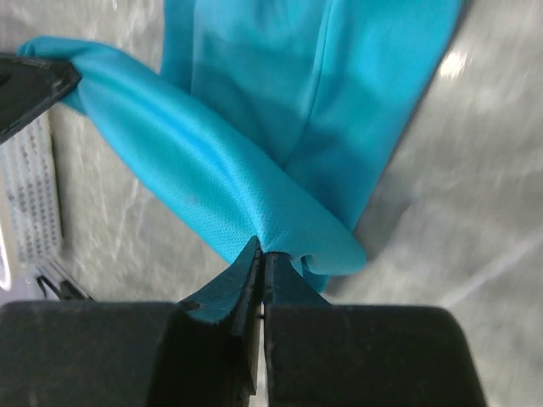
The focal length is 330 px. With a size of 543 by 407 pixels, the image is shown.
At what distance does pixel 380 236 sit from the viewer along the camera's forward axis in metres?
0.215

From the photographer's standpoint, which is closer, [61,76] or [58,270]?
[61,76]

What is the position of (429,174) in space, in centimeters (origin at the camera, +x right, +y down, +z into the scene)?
(8.5, -1.6, 18.7)

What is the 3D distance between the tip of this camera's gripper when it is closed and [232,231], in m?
0.024

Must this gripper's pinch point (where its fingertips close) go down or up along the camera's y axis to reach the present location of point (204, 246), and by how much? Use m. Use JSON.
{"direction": "down", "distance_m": 0.025}

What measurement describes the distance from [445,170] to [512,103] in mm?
43

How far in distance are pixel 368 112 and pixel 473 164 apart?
0.062 m

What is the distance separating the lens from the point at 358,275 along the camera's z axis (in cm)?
23.1

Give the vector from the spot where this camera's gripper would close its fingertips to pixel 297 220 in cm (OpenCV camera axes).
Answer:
(1.4, -1.0, 0.5)

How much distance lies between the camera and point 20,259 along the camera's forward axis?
478mm

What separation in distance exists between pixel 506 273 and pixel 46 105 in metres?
0.286

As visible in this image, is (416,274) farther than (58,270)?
No

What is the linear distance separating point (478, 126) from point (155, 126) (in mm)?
173

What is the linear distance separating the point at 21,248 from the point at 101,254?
114mm

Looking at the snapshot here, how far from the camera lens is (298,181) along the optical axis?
0.223 metres

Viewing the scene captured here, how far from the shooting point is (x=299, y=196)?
0.549 feet

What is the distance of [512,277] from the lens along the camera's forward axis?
176mm

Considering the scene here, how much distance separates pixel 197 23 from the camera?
0.793ft

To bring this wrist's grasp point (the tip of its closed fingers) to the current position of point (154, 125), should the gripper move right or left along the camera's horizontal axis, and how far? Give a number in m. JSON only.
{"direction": "left", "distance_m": 0.065}

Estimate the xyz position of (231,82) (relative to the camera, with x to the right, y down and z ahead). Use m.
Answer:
(-0.034, -0.085, 0.238)

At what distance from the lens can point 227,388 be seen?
2.44 inches

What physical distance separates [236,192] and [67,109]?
1.265 ft

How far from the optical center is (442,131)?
0.178m

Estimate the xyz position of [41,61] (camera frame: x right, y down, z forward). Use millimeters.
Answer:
(-144, -85, 200)

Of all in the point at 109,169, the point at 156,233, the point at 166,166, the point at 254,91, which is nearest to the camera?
the point at 166,166

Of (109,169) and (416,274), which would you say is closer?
(416,274)

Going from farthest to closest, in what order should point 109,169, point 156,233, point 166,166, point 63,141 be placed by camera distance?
point 63,141 → point 109,169 → point 156,233 → point 166,166
